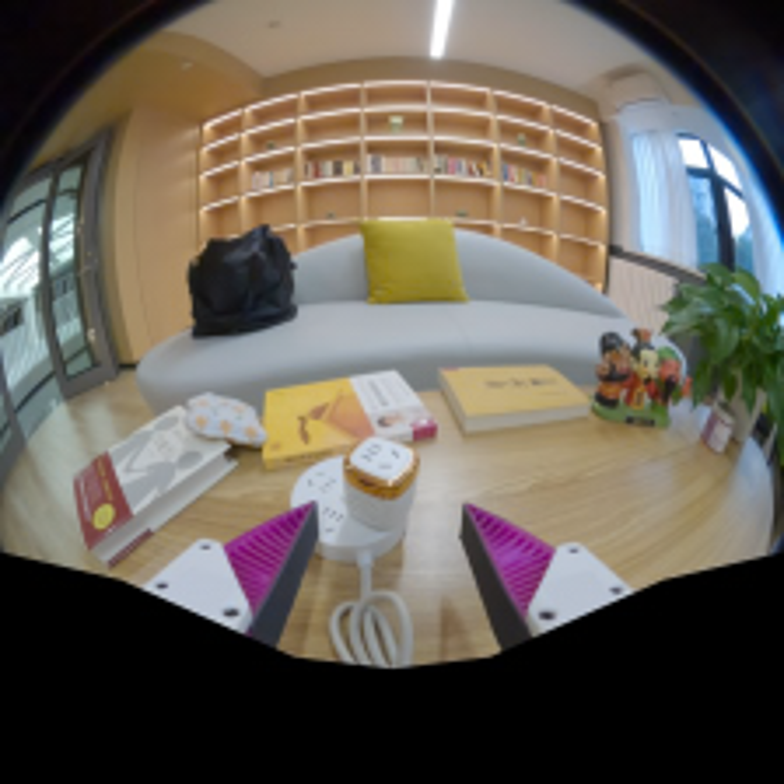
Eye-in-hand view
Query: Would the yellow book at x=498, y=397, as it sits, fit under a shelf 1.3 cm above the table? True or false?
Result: False.
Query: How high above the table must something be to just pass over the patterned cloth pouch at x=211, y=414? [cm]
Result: Around 6.3 cm.
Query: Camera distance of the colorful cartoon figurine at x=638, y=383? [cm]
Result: Around 35.8 cm.
